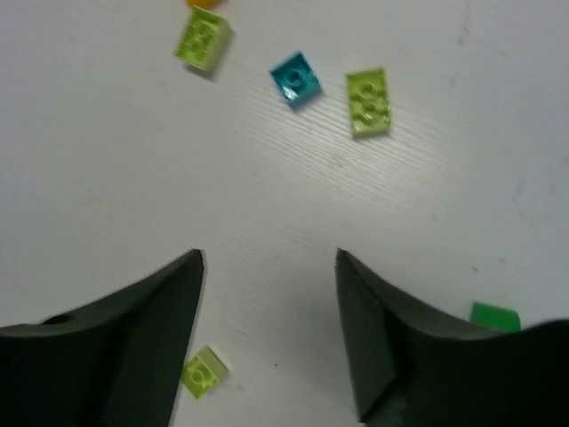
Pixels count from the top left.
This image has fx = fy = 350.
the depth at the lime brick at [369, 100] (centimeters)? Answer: 27.5 centimeters, roughly.
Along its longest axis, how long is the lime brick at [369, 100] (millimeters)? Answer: Maybe 51 millimeters.
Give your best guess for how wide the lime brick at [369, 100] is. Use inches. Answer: Just about 1.2 inches.
